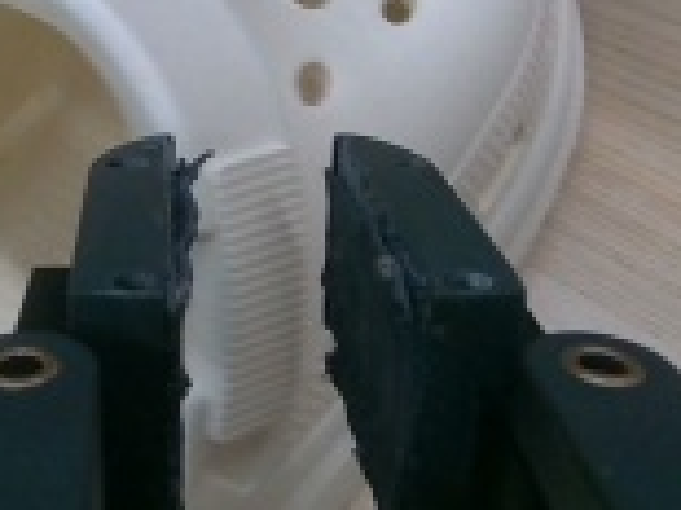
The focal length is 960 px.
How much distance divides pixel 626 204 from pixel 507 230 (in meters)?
0.033

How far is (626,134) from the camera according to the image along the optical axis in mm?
221

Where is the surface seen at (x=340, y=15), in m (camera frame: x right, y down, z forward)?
(0.000, -0.041, 0.163)

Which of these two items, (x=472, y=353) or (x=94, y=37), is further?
(x=94, y=37)

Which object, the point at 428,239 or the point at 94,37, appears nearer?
the point at 428,239

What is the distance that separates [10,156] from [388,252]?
4.69 inches

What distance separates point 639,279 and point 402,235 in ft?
0.434

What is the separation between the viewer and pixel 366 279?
0.293 feet

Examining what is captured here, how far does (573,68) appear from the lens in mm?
208

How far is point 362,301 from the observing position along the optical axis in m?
0.090

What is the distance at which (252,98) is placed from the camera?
0.386 feet

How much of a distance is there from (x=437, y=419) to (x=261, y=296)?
35 mm

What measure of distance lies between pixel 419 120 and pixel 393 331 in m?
0.086

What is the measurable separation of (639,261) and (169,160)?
0.455 ft

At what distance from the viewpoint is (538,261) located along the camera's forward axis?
210 millimetres

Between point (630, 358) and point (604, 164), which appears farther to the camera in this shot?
point (604, 164)

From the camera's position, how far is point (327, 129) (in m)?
0.153

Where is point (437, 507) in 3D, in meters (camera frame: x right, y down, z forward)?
(0.008, 0.021, 0.084)

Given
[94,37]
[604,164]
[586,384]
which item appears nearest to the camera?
[586,384]

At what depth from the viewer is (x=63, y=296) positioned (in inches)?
3.25

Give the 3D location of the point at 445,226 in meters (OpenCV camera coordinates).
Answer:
(0.009, -0.003, 0.087)

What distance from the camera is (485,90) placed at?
0.172m

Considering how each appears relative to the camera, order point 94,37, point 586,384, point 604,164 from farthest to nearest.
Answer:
point 604,164, point 94,37, point 586,384
